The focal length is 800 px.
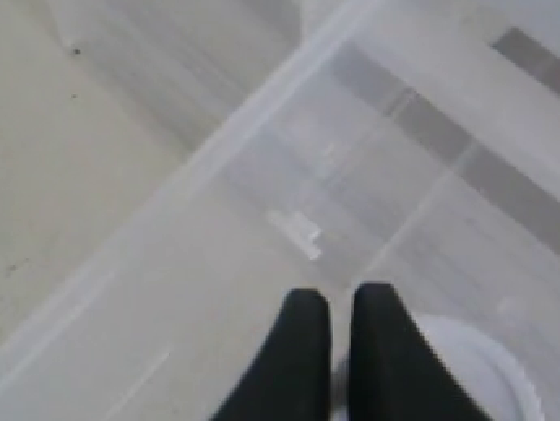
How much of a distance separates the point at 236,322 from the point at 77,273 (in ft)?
0.25

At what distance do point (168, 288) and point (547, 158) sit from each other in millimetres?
203

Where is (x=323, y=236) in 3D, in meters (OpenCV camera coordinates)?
(0.019, 0.011, 0.346)

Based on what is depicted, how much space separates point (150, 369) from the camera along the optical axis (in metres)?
0.35

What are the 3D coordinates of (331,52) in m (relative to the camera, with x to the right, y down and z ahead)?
(0.011, -0.035, 0.175)

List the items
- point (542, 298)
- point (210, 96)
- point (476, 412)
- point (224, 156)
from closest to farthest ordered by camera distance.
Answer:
1. point (476, 412)
2. point (224, 156)
3. point (542, 298)
4. point (210, 96)

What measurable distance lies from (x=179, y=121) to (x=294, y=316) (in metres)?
0.29

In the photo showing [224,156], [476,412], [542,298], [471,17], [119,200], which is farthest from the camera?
[119,200]

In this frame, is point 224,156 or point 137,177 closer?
point 224,156

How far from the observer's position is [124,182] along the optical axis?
1.302 feet

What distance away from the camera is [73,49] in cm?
43.1

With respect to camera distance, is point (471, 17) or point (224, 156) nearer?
point (224, 156)

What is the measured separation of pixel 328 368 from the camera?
9.6cm

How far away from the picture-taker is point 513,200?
246 millimetres

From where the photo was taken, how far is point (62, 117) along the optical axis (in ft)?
1.36

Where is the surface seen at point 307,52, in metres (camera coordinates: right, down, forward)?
(0.006, -0.034, 0.173)

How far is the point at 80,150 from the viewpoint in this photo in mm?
406

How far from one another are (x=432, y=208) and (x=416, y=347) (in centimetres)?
18.1

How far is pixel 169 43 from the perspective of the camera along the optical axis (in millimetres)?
332

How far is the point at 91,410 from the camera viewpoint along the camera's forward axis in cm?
34.7

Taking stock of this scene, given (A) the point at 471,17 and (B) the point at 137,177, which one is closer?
(A) the point at 471,17

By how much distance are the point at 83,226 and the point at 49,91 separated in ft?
0.27

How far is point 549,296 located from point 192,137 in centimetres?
19.4
